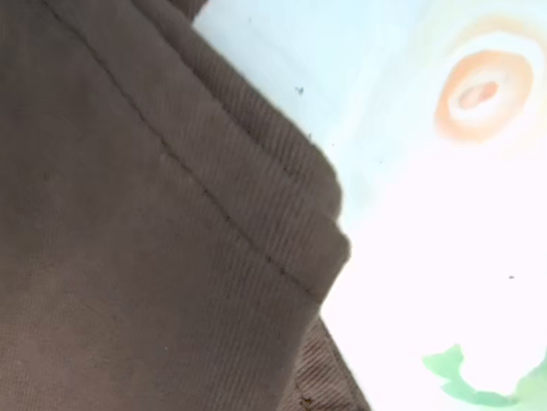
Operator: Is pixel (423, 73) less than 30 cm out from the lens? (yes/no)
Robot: yes
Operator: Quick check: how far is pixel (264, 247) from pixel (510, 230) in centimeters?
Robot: 6.6
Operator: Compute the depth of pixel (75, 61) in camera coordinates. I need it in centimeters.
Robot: 13.3
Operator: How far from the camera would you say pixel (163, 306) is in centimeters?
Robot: 14.1
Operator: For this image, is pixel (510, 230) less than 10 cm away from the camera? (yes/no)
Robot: no
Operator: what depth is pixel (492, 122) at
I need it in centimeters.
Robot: 15.1
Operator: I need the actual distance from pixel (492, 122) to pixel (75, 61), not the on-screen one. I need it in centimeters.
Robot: 11.0
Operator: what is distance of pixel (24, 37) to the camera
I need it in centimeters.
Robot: 13.0
